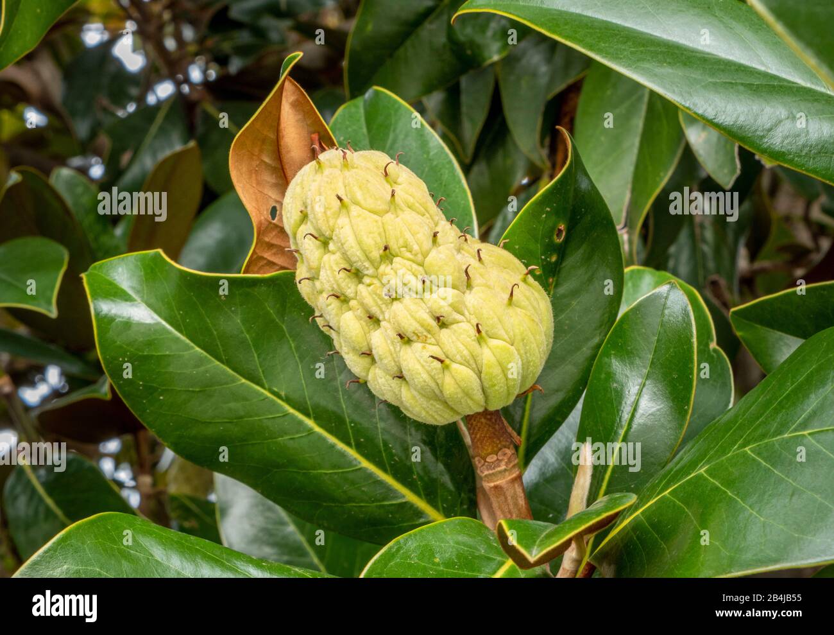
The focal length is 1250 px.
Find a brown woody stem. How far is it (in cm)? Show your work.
Position in the image: (496, 469)
Edge pixels: (484, 411), (506, 517)
Size in pixels = √((506 - 484)² + (517 - 411)²) = 108 px
Physical size ≈ 3.3 cm
Depth = focal length × physical size / size in pixels = 1250 × 3.3 / 108 = 38.2 cm
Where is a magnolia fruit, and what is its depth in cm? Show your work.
Position in the image: (413, 289)
Edge pixels: (297, 173), (516, 394)
Size in pixels = √((516 - 297)² + (394 - 173)²) = 311 px
Physical size ≈ 8.6 cm
Depth = focal length × physical size / size in pixels = 1250 × 8.6 / 311 = 34.6 cm
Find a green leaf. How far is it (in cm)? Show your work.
Position in the image: (267, 398)
Edge pixels: (84, 278), (471, 512)
Size in pixels = √((471 - 84)² + (512 - 278)²) = 452 px
Physical size ≈ 14.1 cm
Depth = focal length × physical size / size in pixels = 1250 × 14.1 / 452 = 39.0 cm
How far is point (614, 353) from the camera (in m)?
0.397
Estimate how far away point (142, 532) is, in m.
0.361
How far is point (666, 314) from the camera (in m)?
0.390
